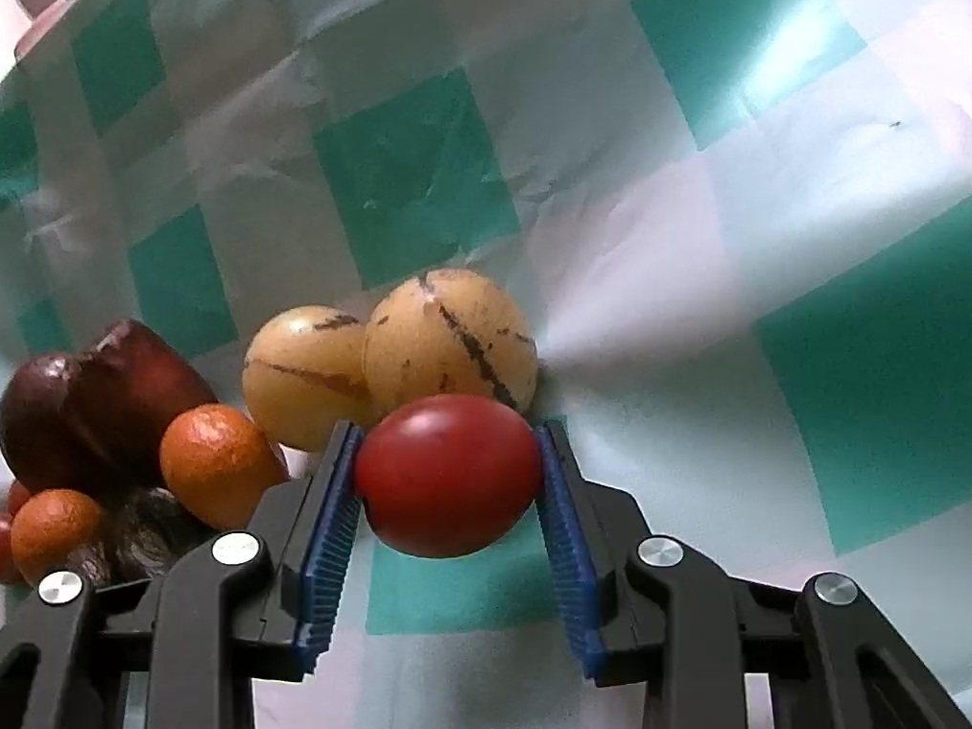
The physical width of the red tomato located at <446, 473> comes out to 3.5 cm.
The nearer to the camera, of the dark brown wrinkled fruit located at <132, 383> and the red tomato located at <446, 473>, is the red tomato.
